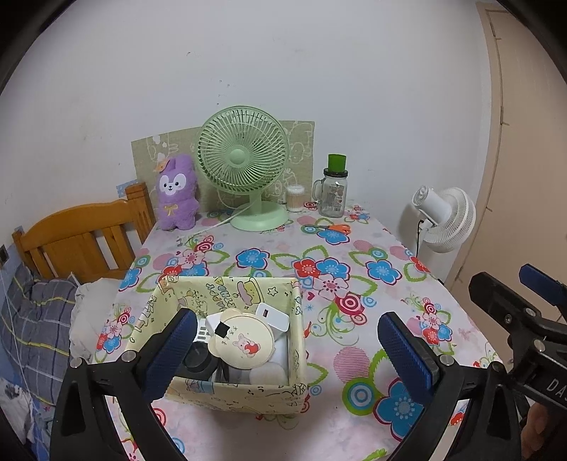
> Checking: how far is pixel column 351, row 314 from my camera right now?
13.7 inches.
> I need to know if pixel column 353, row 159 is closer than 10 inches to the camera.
No.
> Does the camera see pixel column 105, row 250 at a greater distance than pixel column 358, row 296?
Yes.
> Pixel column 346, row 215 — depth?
26.4 inches.
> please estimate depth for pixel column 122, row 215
23.1 inches.
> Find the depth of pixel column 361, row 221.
24.9 inches.
